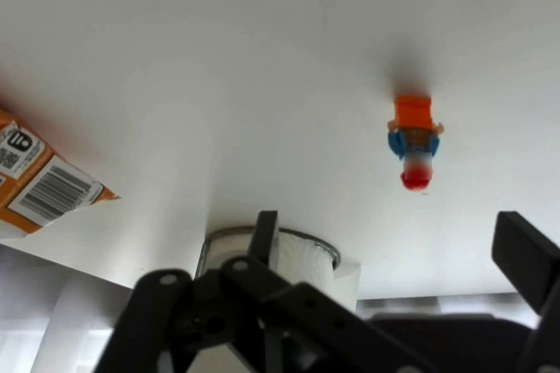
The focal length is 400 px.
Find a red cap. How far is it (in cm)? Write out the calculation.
Pixel: (415, 177)
Opposite edges: (403, 184), (431, 172)
Size in the image = √((431 − 403)² + (184 − 172)²) = 30 px
Real size ≈ 1.3 cm
Depth = focal length × real size / size in the image = 400 × 1.3 / 30 = 17.3 cm
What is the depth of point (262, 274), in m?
0.110
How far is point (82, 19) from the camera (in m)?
0.164
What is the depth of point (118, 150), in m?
0.253
